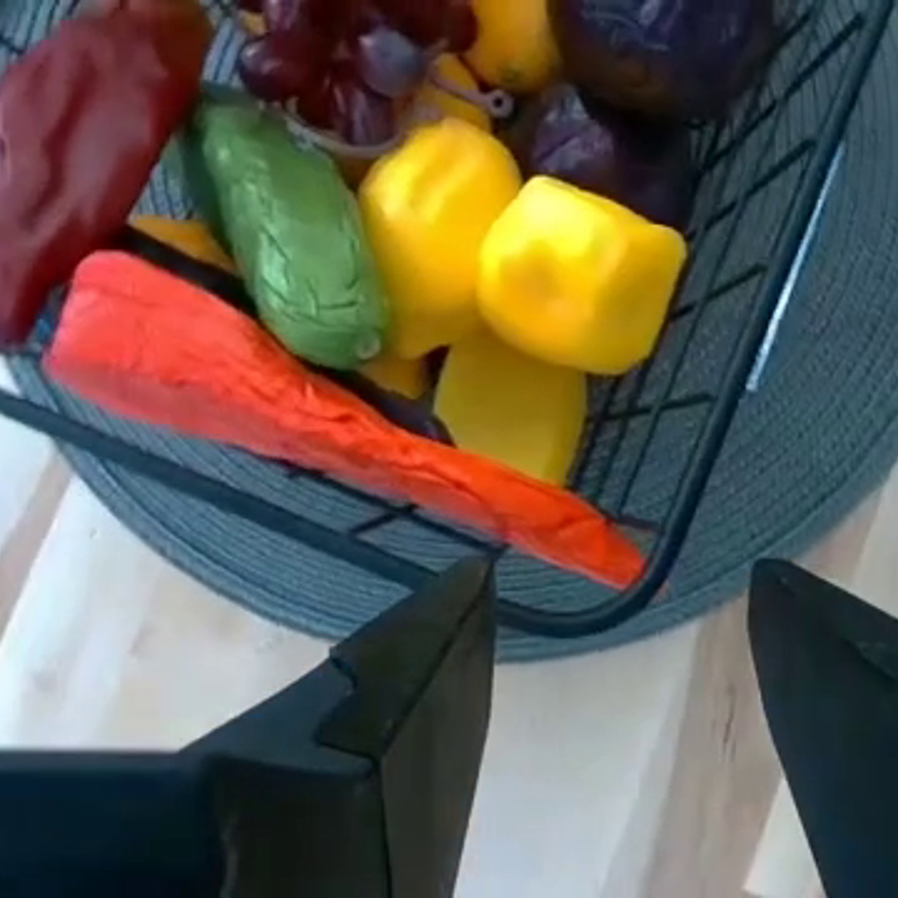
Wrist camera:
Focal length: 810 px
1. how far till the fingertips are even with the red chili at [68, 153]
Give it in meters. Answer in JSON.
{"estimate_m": 0.095}
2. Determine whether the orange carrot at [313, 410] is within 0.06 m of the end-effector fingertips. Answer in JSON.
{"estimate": false}
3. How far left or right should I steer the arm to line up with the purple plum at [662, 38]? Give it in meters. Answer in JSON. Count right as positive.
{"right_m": 0.014}
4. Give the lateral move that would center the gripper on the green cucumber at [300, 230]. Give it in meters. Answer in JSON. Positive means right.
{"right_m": -0.068}
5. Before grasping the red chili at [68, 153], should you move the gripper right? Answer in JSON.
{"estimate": false}
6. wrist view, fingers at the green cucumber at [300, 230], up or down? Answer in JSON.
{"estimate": "up"}
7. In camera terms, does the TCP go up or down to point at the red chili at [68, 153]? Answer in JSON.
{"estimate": "up"}
